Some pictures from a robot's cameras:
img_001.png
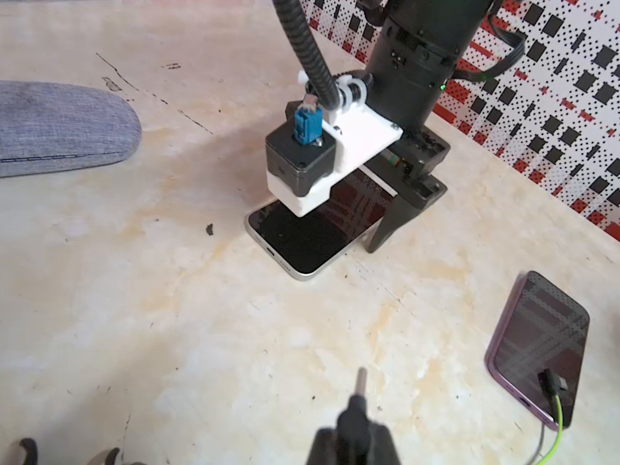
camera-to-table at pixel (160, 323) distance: 24cm
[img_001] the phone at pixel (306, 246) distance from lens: 31cm
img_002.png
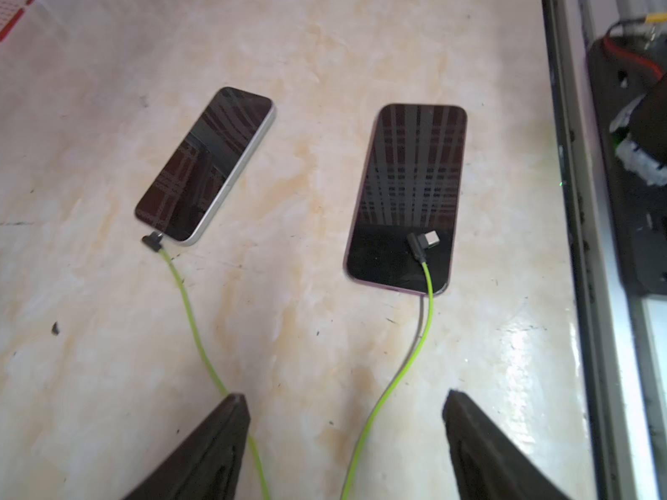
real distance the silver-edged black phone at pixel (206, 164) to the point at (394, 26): 22cm
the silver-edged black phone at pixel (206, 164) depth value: 26cm
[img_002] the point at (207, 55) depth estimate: 32cm
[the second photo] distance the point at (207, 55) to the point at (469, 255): 34cm
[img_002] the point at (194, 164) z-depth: 26cm
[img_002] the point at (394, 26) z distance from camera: 28cm
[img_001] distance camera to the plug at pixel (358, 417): 9cm
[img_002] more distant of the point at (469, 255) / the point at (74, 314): the point at (74, 314)
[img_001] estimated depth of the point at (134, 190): 30cm
